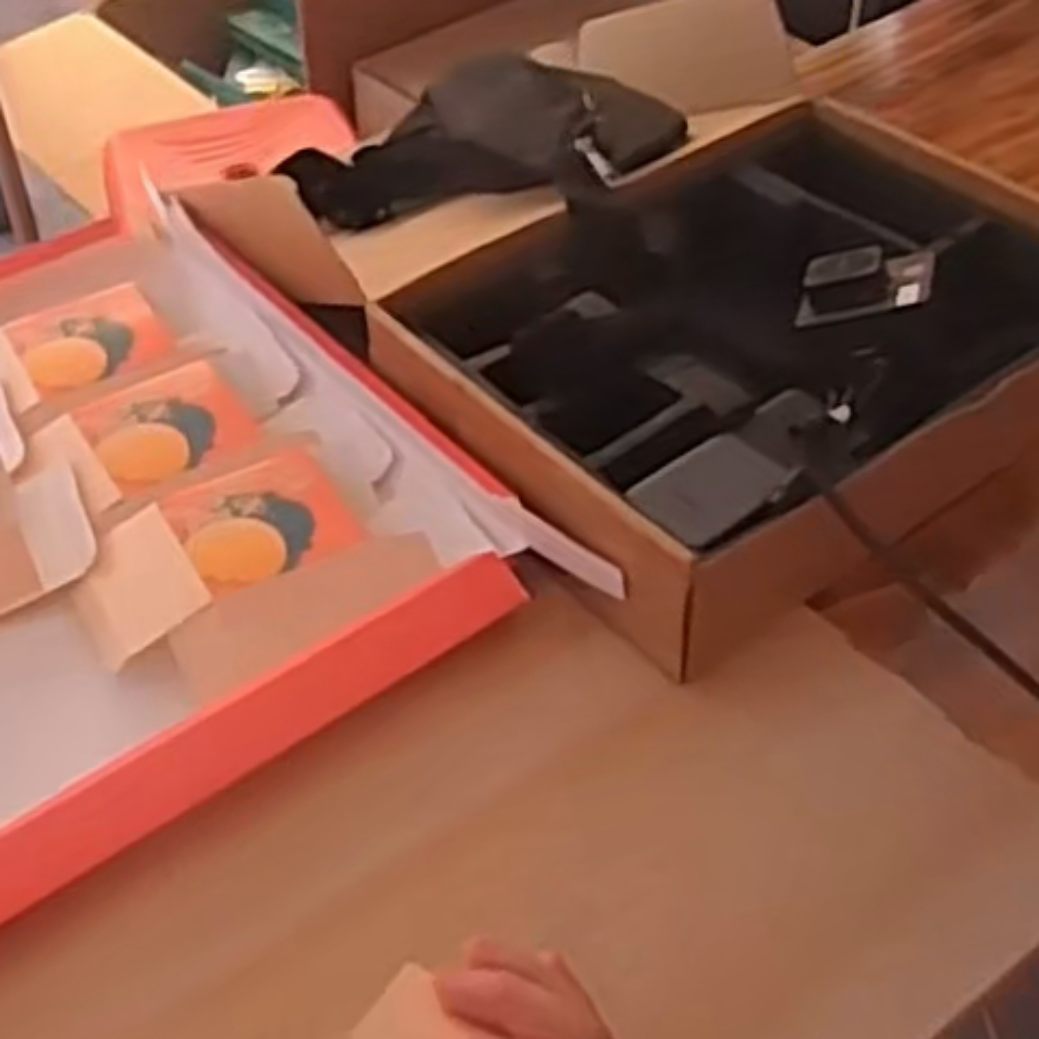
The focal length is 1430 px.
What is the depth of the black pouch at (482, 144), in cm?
99.9
